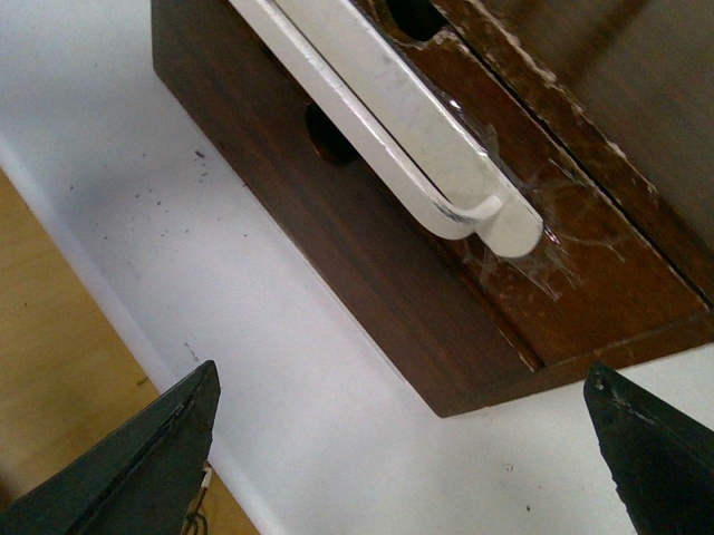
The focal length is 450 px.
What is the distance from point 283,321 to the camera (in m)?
0.310

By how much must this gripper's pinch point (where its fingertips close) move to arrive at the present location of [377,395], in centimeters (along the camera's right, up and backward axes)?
(0.6, -6.4, -21.1)

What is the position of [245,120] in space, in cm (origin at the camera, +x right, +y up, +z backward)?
(-7.4, 10.1, -29.5)

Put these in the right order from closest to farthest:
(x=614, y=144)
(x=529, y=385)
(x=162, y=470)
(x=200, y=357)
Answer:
(x=162, y=470), (x=614, y=144), (x=529, y=385), (x=200, y=357)

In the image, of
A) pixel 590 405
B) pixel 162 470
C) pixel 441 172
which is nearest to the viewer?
pixel 162 470

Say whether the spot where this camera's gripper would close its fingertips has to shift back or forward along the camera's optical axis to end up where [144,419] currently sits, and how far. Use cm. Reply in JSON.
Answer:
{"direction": "back", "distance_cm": 2.3}

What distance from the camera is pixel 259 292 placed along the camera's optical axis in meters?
0.313

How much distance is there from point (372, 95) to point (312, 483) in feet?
0.736

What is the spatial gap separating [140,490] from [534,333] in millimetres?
187

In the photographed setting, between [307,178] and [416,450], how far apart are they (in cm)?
19.8

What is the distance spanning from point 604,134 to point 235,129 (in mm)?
240

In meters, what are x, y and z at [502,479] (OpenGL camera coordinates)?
(0.106, -0.151, -0.321)

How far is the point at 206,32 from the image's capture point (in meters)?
0.275

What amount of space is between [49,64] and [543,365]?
0.401m

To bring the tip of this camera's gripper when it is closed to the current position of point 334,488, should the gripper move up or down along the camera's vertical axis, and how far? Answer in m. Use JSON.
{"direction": "down", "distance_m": 0.112}

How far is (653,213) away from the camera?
0.150 metres

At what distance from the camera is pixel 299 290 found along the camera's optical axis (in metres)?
0.325

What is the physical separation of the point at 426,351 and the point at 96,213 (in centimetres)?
23.7

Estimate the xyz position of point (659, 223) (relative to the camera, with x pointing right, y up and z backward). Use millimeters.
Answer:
(103, 17, -150)

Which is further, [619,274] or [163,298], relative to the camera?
[163,298]

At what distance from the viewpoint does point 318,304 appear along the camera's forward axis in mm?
325

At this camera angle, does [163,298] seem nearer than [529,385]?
No

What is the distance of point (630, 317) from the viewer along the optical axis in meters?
0.173

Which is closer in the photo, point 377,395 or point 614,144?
point 614,144

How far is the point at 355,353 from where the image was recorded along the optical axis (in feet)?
1.048

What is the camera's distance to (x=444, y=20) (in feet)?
0.584

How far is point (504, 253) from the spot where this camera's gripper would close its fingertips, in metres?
0.116
